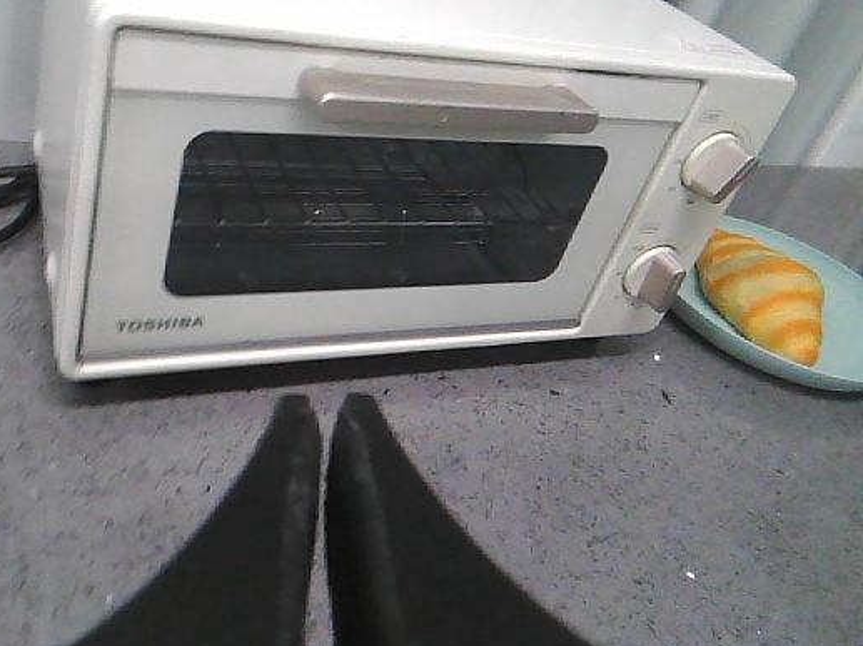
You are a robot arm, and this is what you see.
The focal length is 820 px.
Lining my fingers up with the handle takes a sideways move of 5.2 cm right.
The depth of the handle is 33.9 cm.
